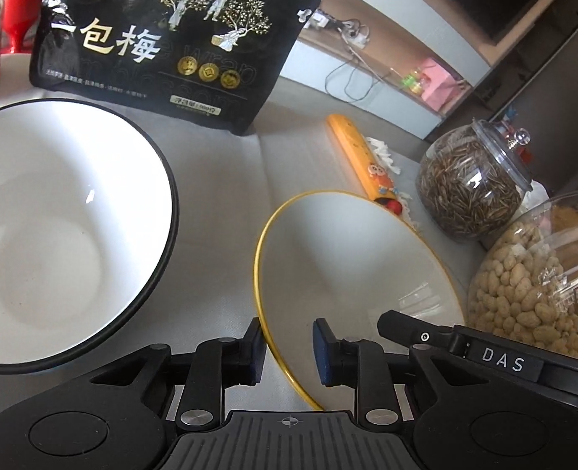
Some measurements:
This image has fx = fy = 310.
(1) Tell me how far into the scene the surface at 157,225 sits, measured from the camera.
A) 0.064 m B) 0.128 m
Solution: B) 0.128 m
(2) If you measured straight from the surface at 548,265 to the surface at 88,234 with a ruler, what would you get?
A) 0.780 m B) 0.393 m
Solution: B) 0.393 m
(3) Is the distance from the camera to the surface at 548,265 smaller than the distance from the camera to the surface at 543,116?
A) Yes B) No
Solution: A) Yes
